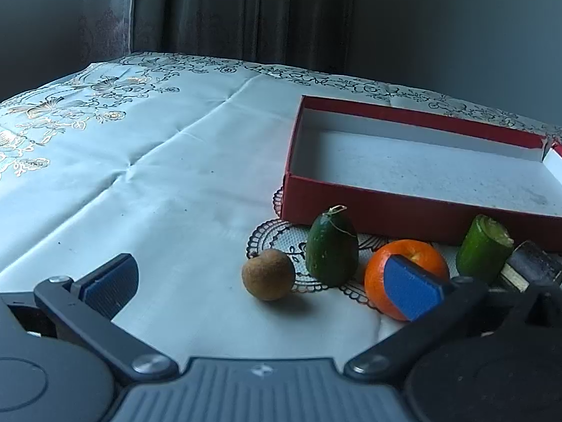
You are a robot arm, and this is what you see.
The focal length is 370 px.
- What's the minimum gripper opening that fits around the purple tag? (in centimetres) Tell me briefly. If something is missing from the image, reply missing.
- missing
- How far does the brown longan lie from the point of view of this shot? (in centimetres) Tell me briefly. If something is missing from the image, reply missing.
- In this image, the depth of the brown longan is roughly 17.7 cm.
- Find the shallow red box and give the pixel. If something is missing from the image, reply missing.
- (452,222)
